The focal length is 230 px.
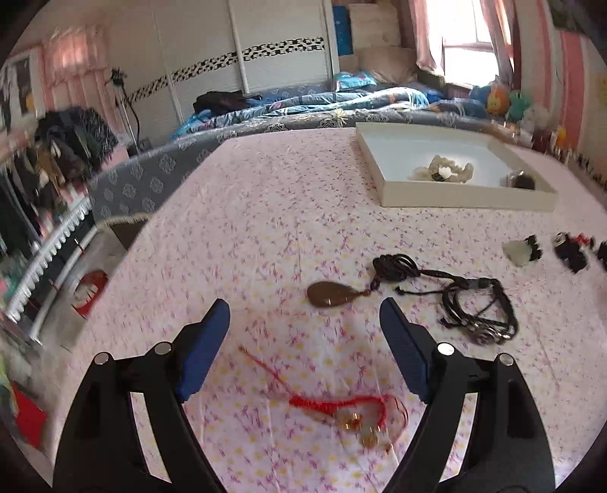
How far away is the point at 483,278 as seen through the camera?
0.512ft

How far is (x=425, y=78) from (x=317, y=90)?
1.121 meters

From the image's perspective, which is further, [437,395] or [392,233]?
[392,233]

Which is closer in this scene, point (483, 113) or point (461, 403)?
point (461, 403)

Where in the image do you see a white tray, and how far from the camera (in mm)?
(466, 197), 226 mm

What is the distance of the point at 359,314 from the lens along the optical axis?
0.162 m

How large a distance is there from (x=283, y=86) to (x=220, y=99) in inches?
30.33

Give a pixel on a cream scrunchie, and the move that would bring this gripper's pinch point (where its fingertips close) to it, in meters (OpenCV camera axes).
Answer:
(444, 173), offset (0.187, -0.126, 0.129)

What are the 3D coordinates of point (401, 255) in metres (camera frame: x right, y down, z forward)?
(0.083, 0.011, 0.185)

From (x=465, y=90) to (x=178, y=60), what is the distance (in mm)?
3047

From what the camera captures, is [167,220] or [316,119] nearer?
[167,220]

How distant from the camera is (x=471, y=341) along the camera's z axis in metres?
0.127

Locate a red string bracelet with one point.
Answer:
[349,408]

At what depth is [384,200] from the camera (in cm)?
24.6

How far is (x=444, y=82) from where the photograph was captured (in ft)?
4.626

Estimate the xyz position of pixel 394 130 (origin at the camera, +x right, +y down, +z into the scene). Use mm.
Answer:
(181, -222, 403)

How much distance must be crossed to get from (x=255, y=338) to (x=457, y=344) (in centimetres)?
14.7

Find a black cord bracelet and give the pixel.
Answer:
(478, 311)

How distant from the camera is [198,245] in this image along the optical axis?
24.0 centimetres

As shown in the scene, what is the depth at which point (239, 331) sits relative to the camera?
0.163m

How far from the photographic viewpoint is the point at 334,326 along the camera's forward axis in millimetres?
159
